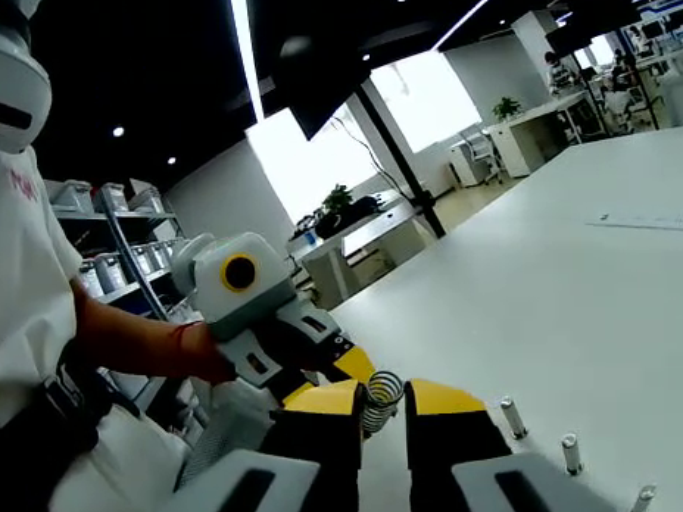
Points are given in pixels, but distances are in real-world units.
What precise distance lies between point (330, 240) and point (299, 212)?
2545mm

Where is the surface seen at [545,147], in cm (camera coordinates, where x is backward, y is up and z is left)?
(-327.2, 141.6, -264.2)

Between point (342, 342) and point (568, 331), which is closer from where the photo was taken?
point (342, 342)

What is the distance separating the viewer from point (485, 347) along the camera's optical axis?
14.70 inches

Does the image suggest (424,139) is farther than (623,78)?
Yes

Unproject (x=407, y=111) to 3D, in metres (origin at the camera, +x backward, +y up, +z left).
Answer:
(-4.717, 2.420, -1.043)

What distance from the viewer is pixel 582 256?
0.388 m

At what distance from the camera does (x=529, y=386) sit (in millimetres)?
270

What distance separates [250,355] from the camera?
202mm

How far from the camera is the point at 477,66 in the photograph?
4607mm

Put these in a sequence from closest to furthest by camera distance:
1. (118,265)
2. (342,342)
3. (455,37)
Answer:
(342,342)
(118,265)
(455,37)

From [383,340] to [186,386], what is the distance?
196.6 cm

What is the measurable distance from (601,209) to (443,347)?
0.423 metres

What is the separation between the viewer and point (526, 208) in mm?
699

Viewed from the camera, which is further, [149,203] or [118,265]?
[149,203]

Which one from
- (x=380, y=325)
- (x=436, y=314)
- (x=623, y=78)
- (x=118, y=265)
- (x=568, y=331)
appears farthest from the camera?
(x=623, y=78)

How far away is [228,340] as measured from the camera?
0.217m

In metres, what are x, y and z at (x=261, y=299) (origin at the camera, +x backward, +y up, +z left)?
(-0.226, -0.032, 0.060)

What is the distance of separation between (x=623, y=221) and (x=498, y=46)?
6.348 metres

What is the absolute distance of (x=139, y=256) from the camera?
204.4 centimetres

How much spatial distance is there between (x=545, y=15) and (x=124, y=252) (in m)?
6.853

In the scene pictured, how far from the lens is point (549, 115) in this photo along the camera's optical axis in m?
3.187

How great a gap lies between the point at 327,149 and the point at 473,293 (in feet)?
14.520
